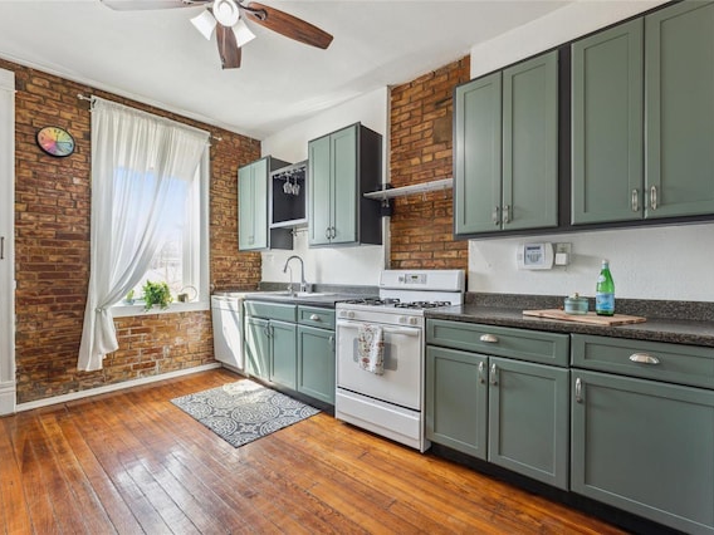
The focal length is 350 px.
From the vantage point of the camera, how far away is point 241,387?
3517 mm

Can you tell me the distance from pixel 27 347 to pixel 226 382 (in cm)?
167

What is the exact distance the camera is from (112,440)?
2.45m

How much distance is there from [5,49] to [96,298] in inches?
81.2

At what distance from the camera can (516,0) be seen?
2.25 meters

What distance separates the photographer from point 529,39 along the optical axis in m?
2.46

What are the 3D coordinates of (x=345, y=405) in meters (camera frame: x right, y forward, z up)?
(-0.09, 2.68, -1.04)

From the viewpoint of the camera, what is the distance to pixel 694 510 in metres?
1.43

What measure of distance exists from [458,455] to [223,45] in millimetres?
2934

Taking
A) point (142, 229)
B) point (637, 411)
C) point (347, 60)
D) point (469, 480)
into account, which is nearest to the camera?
point (637, 411)

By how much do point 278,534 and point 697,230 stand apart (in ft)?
8.47

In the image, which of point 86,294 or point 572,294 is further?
point 86,294

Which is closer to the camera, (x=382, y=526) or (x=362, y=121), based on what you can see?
(x=382, y=526)

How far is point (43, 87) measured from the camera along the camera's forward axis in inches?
119

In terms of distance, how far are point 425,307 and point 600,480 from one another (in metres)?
1.25

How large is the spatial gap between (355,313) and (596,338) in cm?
149

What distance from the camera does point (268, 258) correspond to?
4589 mm

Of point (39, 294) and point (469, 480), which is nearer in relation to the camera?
point (469, 480)

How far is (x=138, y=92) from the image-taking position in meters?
3.42

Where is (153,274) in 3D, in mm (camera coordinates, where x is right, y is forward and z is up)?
(-2178, 3773, -73)

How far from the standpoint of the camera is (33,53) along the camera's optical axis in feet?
9.14

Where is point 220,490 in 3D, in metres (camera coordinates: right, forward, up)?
(-0.74, 1.90, -1.20)

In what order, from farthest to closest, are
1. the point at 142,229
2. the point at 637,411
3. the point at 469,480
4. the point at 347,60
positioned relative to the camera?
the point at 142,229, the point at 347,60, the point at 469,480, the point at 637,411
